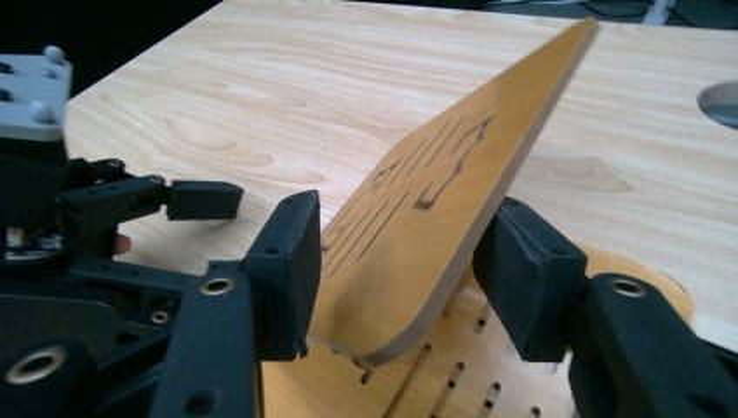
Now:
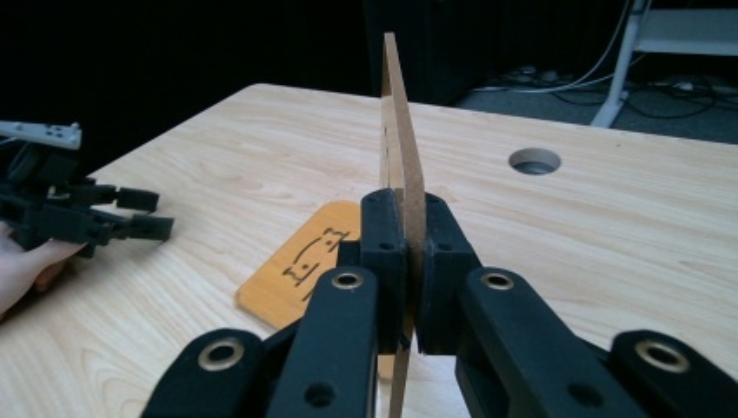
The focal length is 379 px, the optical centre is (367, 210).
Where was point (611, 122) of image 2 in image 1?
hidden
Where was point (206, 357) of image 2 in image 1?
on the gripper
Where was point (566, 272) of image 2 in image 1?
out of view
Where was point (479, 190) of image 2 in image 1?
[668, 166]
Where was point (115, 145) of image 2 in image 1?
hidden
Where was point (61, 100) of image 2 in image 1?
out of view
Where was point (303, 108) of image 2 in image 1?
[315, 27]
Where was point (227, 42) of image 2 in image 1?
out of view
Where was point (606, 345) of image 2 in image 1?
out of view
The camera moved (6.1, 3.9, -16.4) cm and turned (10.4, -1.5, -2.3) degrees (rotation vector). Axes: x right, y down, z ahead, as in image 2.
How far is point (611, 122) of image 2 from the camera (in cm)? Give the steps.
Match in image 1: hidden, so can't triangulate
Depth: about 148.2 cm
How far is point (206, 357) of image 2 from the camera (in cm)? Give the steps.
Match in image 1: it moves with the camera, so can't triangulate
Depth: about 5.6 cm
